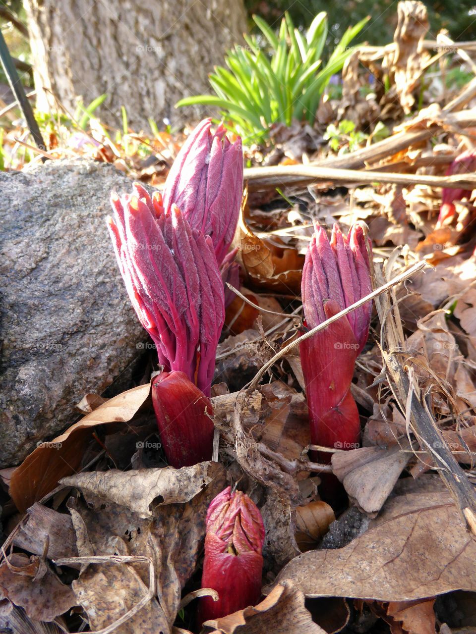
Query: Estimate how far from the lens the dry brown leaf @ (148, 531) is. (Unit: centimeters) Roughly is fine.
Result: Roughly 21 cm.
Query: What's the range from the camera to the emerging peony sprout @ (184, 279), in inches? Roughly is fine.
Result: It's 9 in away.
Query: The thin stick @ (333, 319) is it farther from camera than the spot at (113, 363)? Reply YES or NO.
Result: NO
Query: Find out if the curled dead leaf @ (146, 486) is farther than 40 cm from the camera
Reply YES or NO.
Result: NO
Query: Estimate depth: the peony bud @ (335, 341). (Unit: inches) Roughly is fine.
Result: About 9 in.
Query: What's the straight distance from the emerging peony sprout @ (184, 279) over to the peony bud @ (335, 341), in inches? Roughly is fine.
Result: Best guess: 2 in.
